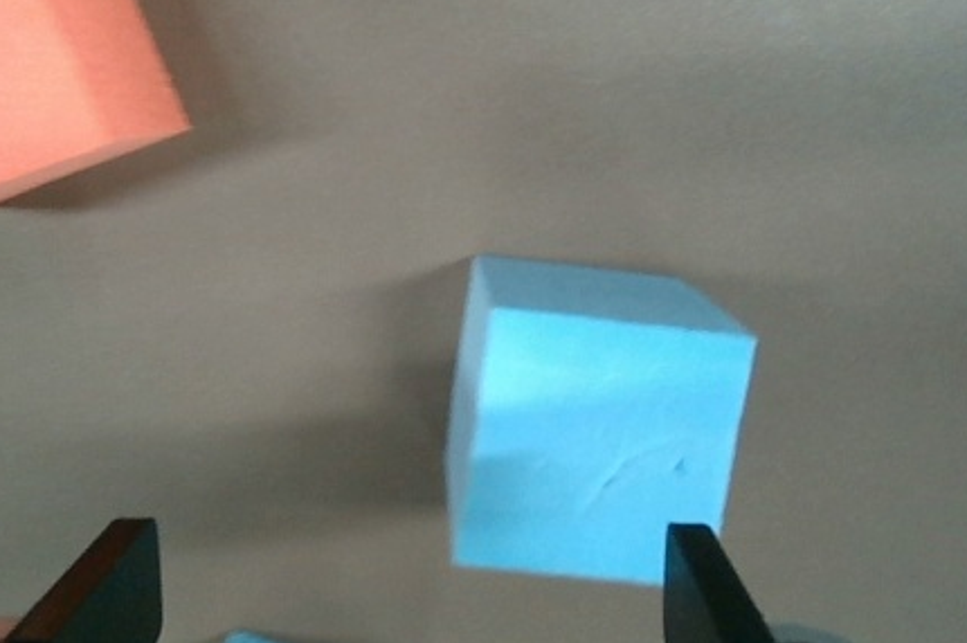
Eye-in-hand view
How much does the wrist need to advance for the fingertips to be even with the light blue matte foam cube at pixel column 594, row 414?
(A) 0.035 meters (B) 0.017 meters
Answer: (A)
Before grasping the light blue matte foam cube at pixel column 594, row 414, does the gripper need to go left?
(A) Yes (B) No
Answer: (B)
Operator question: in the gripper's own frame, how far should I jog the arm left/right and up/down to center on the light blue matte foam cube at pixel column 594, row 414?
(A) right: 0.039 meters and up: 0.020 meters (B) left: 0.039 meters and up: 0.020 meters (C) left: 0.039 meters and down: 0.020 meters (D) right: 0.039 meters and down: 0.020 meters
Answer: (A)
